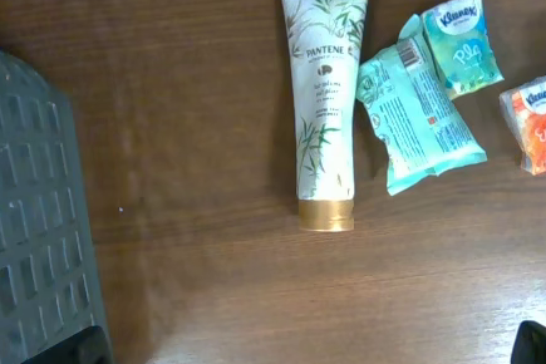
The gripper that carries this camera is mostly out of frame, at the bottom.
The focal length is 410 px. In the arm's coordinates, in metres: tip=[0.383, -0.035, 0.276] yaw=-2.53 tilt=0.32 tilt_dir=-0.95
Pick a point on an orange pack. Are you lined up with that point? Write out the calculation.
Orange pack: pixel (537, 106)
Going straight down, the gripper lands at: (314, 206)
Gap right in the picture ≈ 0.185 m
Gap up in the picture ≈ 0.083 m
Picture right, in the arm's axes = (cos(yaw), sin(yaw)) = (cos(-2.53), sin(-2.53)) = (-0.819, -0.574)
Picture up, in the arm's axes = (-sin(yaw), cos(yaw)) = (0.574, -0.819)
Move = gap right × picture right + gap up × picture up = 0.185 × (-0.819, -0.574) + 0.083 × (0.574, -0.819) = (-0.104, -0.174) m
New position = tip + move = (0.383, -0.035) + (-0.104, -0.174) = (0.279, -0.209) m
Distance to move = √((-0.104)² + (-0.174)²) = 0.203 m
Lined up (within 0.02 m)? 0.203 ≥ 0.02, so no
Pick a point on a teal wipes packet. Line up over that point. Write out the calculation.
Teal wipes packet: pixel (421, 128)
Going straight down, the gripper lands at: (314, 206)
Gap right in the picture ≈ 0.084 m
Gap up in the picture ≈ 0.063 m
Picture right, in the arm's axes = (cos(yaw), sin(yaw)) = (cos(-2.53), sin(-2.53)) = (-0.819, -0.574)
Picture up, in the arm's axes = (-sin(yaw), cos(yaw)) = (0.574, -0.819)
Move = gap right × picture right + gap up × picture up = 0.084 × (-0.819, -0.574) + 0.063 × (0.574, -0.819) = (-0.033, -0.100) m
New position = tip + move = (0.383, -0.035) + (-0.033, -0.100) = (0.350, -0.135) m
Distance to move = √((-0.033)² + (-0.100)²) = 0.105 m
Already lined up (within 0.02 m)? 0.105 ≥ 0.02, so no
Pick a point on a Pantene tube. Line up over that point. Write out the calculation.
Pantene tube: pixel (323, 0)
Going straight down, the gripper lands at: (314, 206)
Gap right in the picture ≈ 0.005 m
Gap up in the picture ≈ 0.165 m
Picture right, in the arm's axes = (cos(yaw), sin(yaw)) = (cos(-2.53), sin(-2.53)) = (-0.819, -0.574)
Picture up, in the arm's axes = (-sin(yaw), cos(yaw)) = (0.574, -0.819)
Move = gap right × picture right + gap up × picture up = 0.005 × (-0.819, -0.574) + 0.165 × (0.574, -0.819) = (0.091, -0.138) m
New position = tip + move = (0.383, -0.035) + (0.091, -0.138) = (0.474, -0.173) m
Distance to move = √(0.091² + (-0.138)²) = 0.165 m
Already lined up (within 0.02 m)? 0.165 ≥ 0.02, so no
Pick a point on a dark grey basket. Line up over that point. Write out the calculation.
Dark grey basket: pixel (5, 279)
Going straight down, the gripper lands at: (314, 206)
Gap right in the picture ≈ -0.186 m
Gap up in the picture ≈ -0.033 m
Picture right, in the arm's axes = (cos(yaw), sin(yaw)) = (cos(-2.53), sin(-2.53)) = (-0.819, -0.574)
Picture up, in the arm's axes = (-sin(yaw), cos(yaw)) = (0.574, -0.819)
Move = gap right × picture right + gap up × picture up = -0.186 × (-0.819, -0.574) + (-0.033) × (0.574, -0.819) = (0.133, 0.134) m
New position = tip + move = (0.383, -0.035) + (0.133, 0.134) = (0.516, 0.099) m
Distance to move = √(0.133² + 0.134²) = 0.189 m
Already lined up (within 0.02 m)? 0.189 ≥ 0.02, so no
